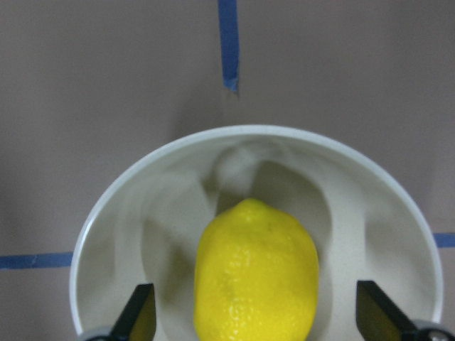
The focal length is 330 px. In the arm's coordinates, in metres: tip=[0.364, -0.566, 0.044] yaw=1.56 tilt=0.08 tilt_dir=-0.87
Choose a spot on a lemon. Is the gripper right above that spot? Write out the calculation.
Lemon: at (257, 277)
Where the gripper would land: (253, 289)
Offset right in the image ≈ 0.002 m
Offset up in the image ≈ 0.013 m
Image right, in the arm's axes = (cos(yaw), sin(yaw)) = (cos(1.56), sin(1.56)) = (0.011, 1.000)
Image up, in the arm's axes = (-sin(yaw), cos(yaw)) = (-1.000, 0.011)
Move = offset right * image right + offset up * image up = 0.002 * (0.011, 1.000) + 0.013 * (-1.000, 0.011) = (-0.013, 0.002) m
New position = tip + move = (0.364, -0.566) + (-0.013, 0.002) = (0.351, -0.564) m
Distance to move = sqrt((-0.013)^2 + 0.002^2) = 0.013 m
Lined up (within 0.02 m)? 0.013 < 0.02, so yes
